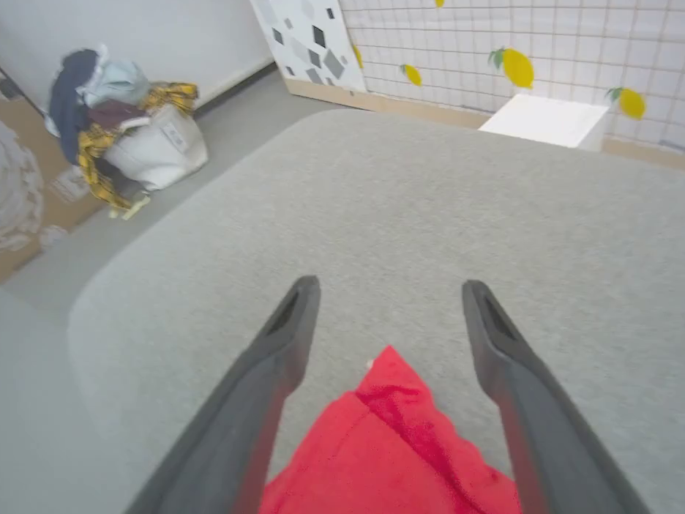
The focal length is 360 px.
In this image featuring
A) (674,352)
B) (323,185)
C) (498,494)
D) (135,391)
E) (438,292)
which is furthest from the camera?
(323,185)

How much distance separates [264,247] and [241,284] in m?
0.047

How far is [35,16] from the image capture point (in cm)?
148.5

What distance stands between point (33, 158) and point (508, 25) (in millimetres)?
1985

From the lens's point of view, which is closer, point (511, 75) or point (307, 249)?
point (307, 249)

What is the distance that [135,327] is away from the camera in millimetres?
400

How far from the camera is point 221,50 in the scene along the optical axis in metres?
1.911

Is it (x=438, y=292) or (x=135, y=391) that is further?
(x=135, y=391)

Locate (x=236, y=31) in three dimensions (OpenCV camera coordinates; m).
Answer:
(-0.546, -1.169, 1.906)

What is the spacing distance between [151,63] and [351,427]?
2.086 metres

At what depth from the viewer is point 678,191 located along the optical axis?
0.276 metres

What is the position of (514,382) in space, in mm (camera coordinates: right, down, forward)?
(35, 26, 71)

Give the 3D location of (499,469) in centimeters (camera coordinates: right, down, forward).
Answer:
(8.7, 11.8, 19.2)

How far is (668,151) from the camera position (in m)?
0.681

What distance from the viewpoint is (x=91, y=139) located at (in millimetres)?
1677

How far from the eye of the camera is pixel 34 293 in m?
1.697

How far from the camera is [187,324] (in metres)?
0.368

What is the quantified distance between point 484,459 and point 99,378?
366 millimetres

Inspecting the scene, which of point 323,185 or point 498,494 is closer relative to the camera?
point 498,494

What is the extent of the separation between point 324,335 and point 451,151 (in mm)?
261

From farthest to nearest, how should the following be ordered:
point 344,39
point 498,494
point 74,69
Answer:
point 74,69 → point 344,39 → point 498,494

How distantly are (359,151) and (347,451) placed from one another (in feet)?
1.215

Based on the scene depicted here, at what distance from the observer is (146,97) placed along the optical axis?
5.606ft
